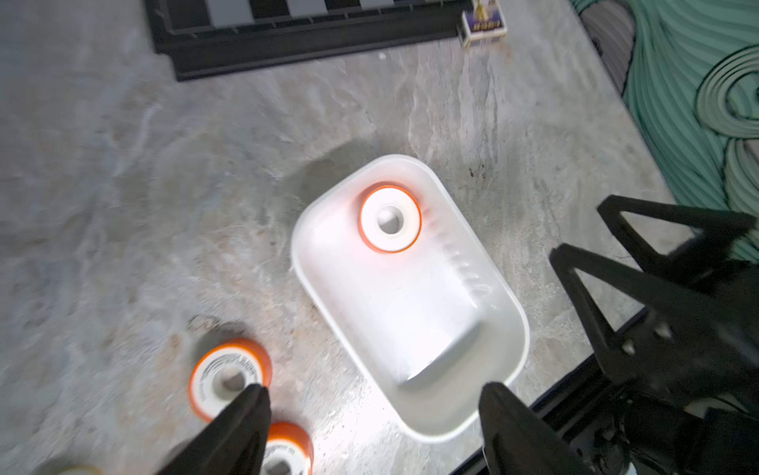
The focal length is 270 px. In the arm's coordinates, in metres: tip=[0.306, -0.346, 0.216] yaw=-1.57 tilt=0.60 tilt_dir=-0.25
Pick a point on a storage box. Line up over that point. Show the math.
Storage box: at (410, 312)
Where the gripper would land: (344, 310)
Error right in the image ≈ 0.078 m
Error up in the image ≈ -0.003 m
Image right, in the arm's axes = (cos(yaw), sin(yaw)) = (cos(-1.57), sin(-1.57)) = (0.001, -1.000)
Image up, in the arm's axes = (-sin(yaw), cos(yaw)) = (1.000, 0.001)
Move = error right × image right + error up × image up = 0.078 × (0.001, -1.000) + (-0.003) × (1.000, 0.001) = (-0.003, -0.078) m
New position = tip + move = (0.306, -0.346) + (-0.003, -0.078) = (0.303, -0.424) m
Length of the move = √((-0.003)² + (-0.078)²) = 0.078 m
Lined up before the move (within 0.02 m)? 0.078 ≥ 0.02, so no
